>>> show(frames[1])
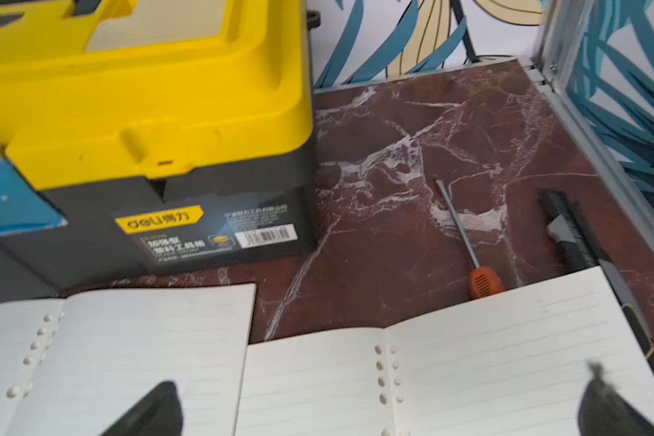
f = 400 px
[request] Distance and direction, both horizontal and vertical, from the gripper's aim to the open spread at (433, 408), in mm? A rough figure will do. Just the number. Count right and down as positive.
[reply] [33, 143]
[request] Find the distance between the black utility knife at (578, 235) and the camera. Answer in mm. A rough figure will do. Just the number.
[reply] 314
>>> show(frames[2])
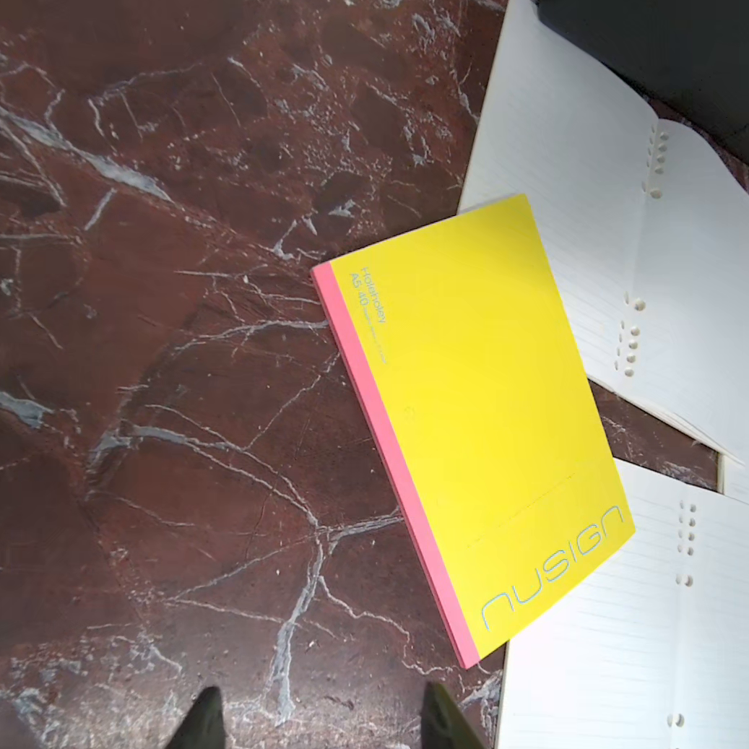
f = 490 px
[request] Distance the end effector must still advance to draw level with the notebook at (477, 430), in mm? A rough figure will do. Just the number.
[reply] 181
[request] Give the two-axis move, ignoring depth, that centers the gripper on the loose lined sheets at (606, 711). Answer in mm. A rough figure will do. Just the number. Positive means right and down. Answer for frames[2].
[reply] [175, 192]
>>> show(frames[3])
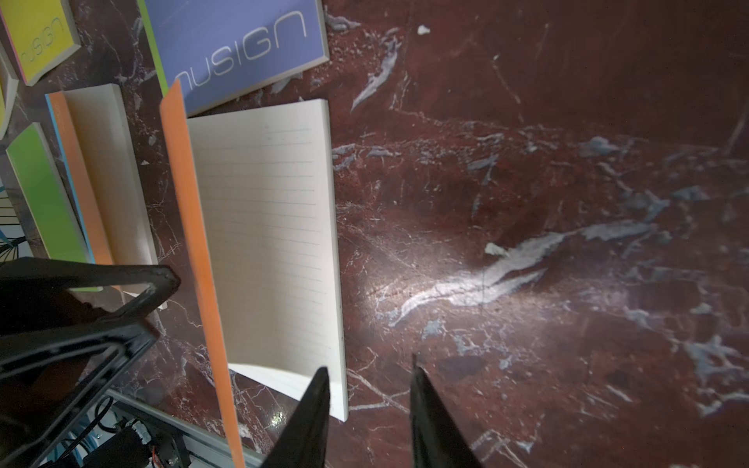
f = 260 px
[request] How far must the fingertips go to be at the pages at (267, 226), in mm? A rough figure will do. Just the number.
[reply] 134
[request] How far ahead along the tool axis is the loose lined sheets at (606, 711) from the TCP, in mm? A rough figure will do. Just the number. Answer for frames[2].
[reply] 129
